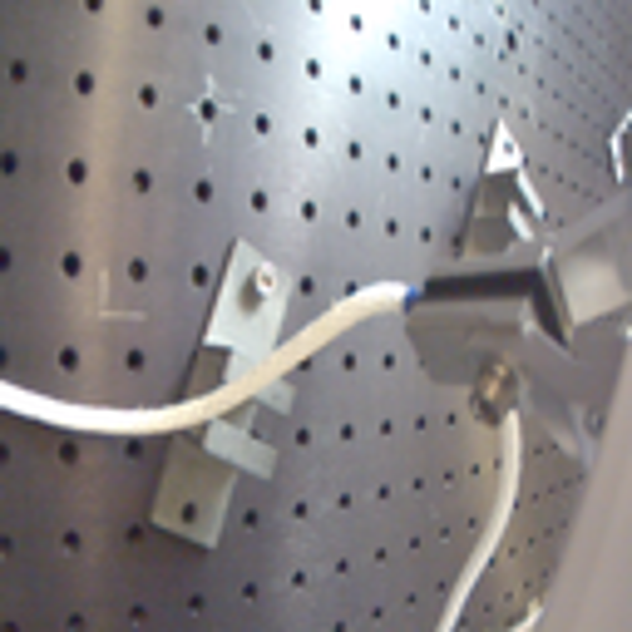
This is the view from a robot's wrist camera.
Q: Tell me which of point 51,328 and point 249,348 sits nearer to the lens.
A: point 51,328
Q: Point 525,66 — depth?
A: 32.4 cm
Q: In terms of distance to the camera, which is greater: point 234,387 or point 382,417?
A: point 382,417
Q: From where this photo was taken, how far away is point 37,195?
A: 15.5 cm
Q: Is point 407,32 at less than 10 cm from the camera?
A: no
